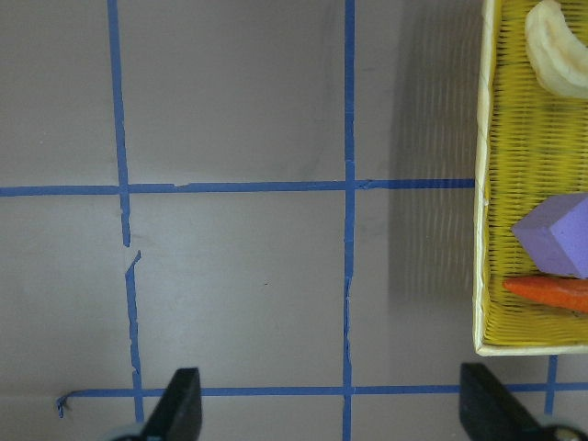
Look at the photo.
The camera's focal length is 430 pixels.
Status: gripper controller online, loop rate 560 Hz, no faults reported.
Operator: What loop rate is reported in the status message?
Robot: 560 Hz
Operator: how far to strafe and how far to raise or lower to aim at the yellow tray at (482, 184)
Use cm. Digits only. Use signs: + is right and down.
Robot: 15.5, -6.8
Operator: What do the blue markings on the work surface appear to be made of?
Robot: Adhesive tape
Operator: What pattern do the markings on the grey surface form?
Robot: A grid of intersecting lines
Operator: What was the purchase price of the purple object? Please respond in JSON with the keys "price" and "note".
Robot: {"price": null, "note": "The purchase price cannot be determined from the photo."}
